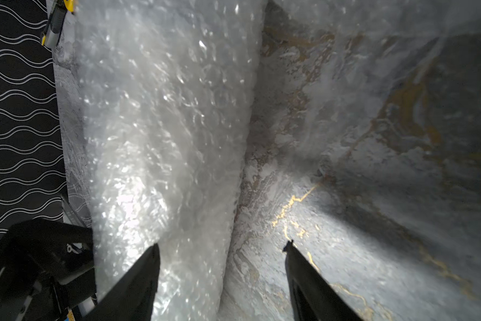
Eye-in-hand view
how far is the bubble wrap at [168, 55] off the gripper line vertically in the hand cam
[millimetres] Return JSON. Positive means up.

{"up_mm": 88}

